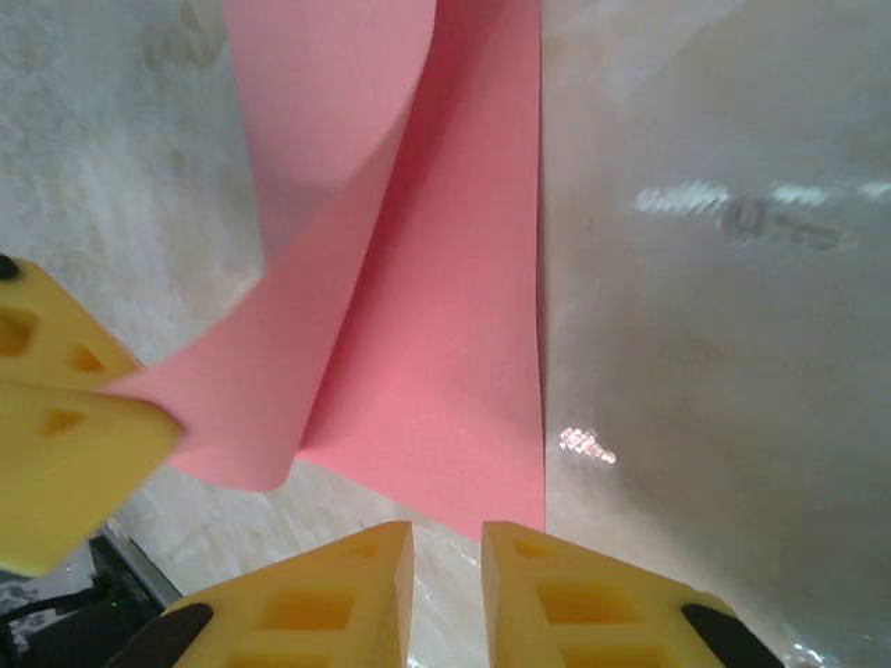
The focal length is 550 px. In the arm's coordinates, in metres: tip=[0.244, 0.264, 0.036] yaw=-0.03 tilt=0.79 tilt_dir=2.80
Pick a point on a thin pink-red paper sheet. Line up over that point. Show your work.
Thin pink-red paper sheet: pixel (379, 354)
Spot straight below the gripper: (539, 490)
Gap right in the image ≈ -0.048 m
Gap up in the image ≈ 0.021 m
Image right, in the arm's axes = (cos(yaw), sin(yaw)) = (cos(-0.03), sin(-0.03)) = (1.000, -0.030)
Image up, in the arm's axes = (-sin(yaw), cos(yaw)) = (0.030, 1.000)
Move = gap right × image right + gap up × image up = -0.048 × (1.000, -0.030) + 0.021 × (0.030, 1.000) = (-0.047, 0.022) m
Target = tip + move = (0.244, 0.264) + (-0.047, 0.022) = (0.197, 0.286) m
Distance to move = √((-0.047)² + 0.022²) = 0.052 m
Lined up to begin with (within 0.02 m)? 0.052 ≥ 0.02, so no
